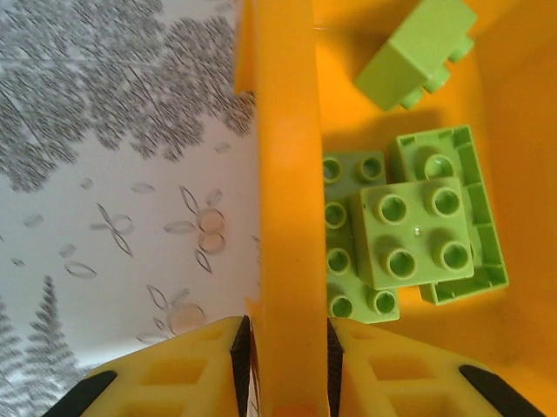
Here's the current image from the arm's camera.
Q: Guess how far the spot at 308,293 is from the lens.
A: ~61 millimeters.
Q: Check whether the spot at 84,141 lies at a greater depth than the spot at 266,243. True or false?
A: True.
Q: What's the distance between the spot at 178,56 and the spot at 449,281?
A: ~137 millimeters.
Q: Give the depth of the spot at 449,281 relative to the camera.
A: ~131 millimeters.
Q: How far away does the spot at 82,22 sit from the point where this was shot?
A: ~127 millimeters.
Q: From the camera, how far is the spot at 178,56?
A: ~132 millimeters.
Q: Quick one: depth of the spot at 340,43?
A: ~145 millimeters.
